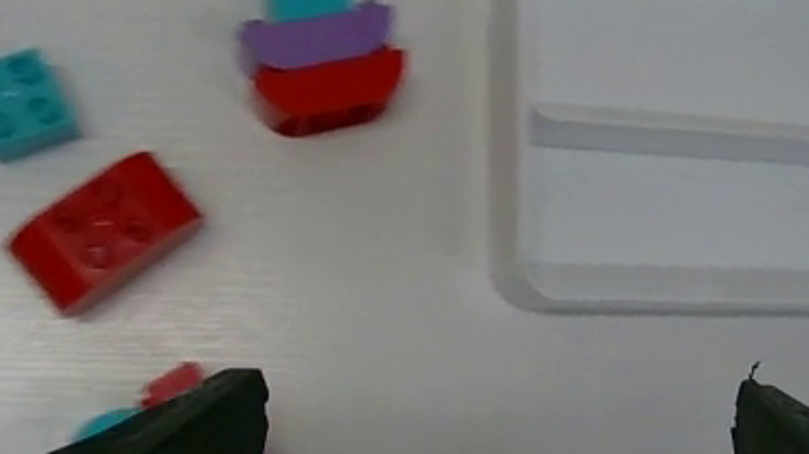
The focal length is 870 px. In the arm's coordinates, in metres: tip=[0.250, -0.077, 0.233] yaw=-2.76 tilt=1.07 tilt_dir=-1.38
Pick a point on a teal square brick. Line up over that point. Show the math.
Teal square brick: pixel (23, 115)
Going straight down, the gripper lands at: (346, 417)
Gap right in the image ≈ -0.125 m
Gap up in the image ≈ 0.107 m
Image right, in the arm's axes = (cos(yaw), sin(yaw)) = (cos(-2.76), sin(-2.76)) = (-0.928, -0.372)
Image up, in the arm's axes = (-sin(yaw), cos(yaw)) = (0.372, -0.928)
Move = gap right × image right + gap up × image up = -0.125 × (-0.928, -0.372) + 0.107 × (0.372, -0.928) = (0.156, -0.053) m
Goal = tip + move = (0.250, -0.077) + (0.156, -0.053) = (0.406, -0.130) m
Distance to move = √(0.156² + (-0.053)²) = 0.165 m
Lined up to begin with (within 0.02 m)? 0.165 ≥ 0.02, so no
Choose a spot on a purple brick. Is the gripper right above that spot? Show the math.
Purple brick: pixel (344, 36)
Going straight down, the gripper lands at: (346, 417)
Gap right in the image ≈ -0.011 m
Gap up in the image ≈ 0.149 m
Image right, in the arm's axes = (cos(yaw), sin(yaw)) = (cos(-2.76), sin(-2.76)) = (-0.928, -0.372)
Image up, in the arm's axes = (-sin(yaw), cos(yaw)) = (0.372, -0.928)
Move = gap right × image right + gap up × image up = -0.011 × (-0.928, -0.372) + 0.149 × (0.372, -0.928) = (0.066, -0.134) m
Goal = tip + move = (0.250, -0.077) + (0.066, -0.134) = (0.316, -0.211) m
Distance to move = √(0.066² + (-0.134)²) = 0.149 m
Lined up (within 0.02 m)? 0.149 ≥ 0.02, so no
